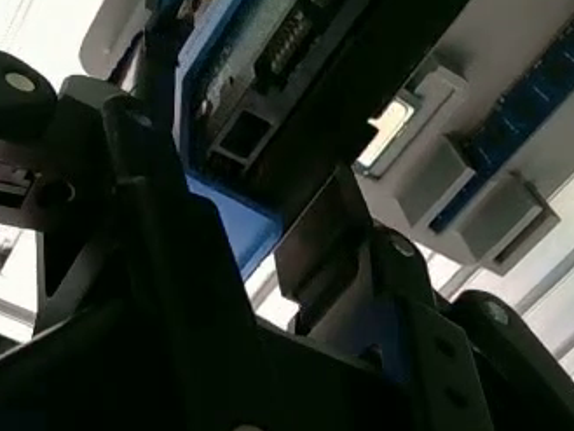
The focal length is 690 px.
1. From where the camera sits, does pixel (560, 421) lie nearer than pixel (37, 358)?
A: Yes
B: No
B
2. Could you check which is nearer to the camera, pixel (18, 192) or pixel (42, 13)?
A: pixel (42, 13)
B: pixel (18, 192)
B
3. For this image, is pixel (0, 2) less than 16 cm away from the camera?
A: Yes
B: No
B
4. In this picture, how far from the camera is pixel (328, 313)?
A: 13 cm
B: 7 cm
A
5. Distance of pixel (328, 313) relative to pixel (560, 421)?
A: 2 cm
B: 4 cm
B
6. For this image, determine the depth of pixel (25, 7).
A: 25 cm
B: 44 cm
A
